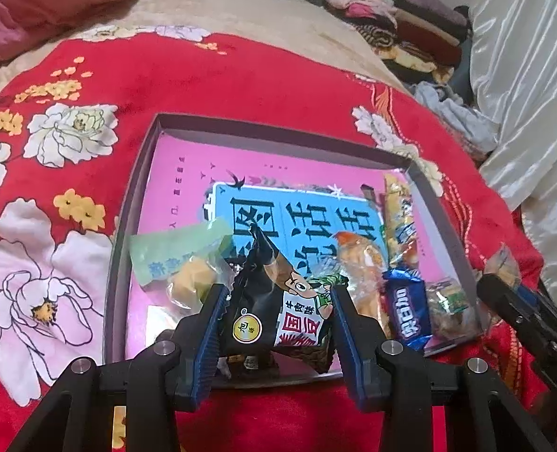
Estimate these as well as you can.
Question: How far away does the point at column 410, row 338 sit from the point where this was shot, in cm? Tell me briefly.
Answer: The point at column 410, row 338 sits about 16.6 cm away.

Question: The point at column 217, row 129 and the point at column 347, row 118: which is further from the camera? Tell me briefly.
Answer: It would be the point at column 347, row 118.

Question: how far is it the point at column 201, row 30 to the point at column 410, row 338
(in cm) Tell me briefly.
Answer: 58.7 cm

